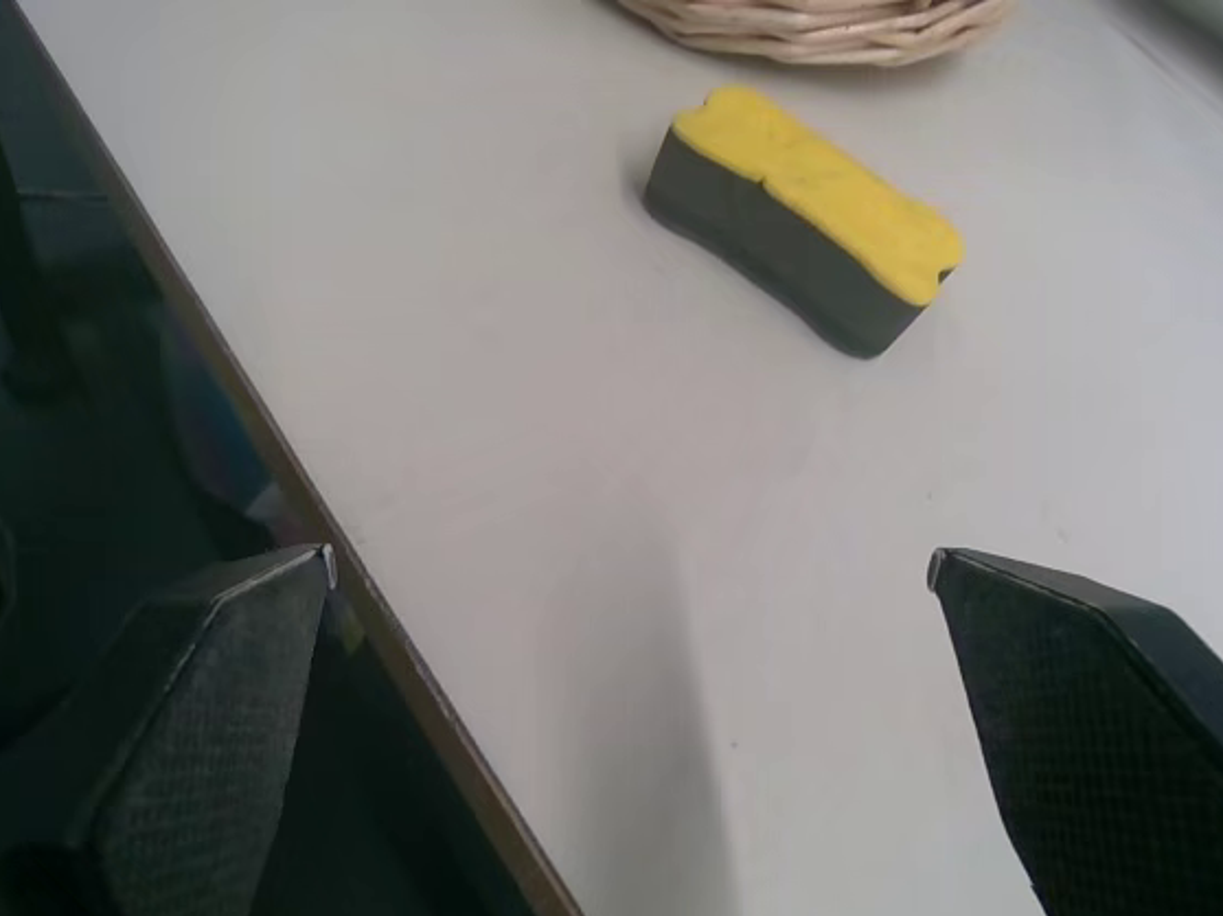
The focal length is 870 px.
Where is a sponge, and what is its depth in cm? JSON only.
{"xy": [803, 215], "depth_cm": 19.9}
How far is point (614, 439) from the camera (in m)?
0.185
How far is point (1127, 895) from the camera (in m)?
0.067
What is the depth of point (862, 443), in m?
0.201
